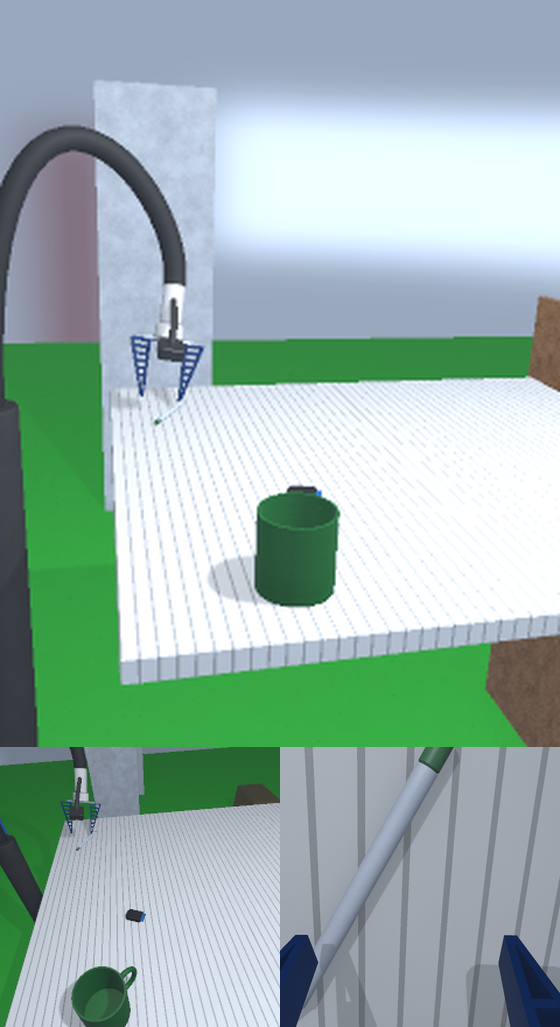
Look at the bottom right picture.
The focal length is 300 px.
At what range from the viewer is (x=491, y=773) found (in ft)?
0.38

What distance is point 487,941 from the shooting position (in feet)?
0.45

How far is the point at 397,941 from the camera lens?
0.13 m

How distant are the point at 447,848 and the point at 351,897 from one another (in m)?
0.04

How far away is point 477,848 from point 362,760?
0.06m

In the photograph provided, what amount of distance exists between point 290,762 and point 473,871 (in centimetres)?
8.0

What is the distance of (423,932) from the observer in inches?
5.12

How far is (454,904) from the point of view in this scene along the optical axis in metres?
0.13

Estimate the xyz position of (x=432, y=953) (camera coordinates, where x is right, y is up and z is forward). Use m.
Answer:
(0.006, -0.030, 0.134)

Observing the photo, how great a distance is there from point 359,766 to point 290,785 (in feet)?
0.08

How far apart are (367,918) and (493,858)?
59mm

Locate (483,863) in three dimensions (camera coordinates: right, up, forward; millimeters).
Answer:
(27, 10, 125)

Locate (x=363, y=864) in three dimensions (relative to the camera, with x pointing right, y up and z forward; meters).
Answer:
(-0.021, 0.008, 0.111)

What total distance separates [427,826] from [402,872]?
0.070 ft

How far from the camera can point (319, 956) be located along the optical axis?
11.7 centimetres

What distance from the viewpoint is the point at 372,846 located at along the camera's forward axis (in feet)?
0.36

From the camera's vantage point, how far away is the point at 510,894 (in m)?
0.13

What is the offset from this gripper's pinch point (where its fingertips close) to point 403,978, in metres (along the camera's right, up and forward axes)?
(-0.003, -0.020, 0.031)

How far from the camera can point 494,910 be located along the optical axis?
0.13 m
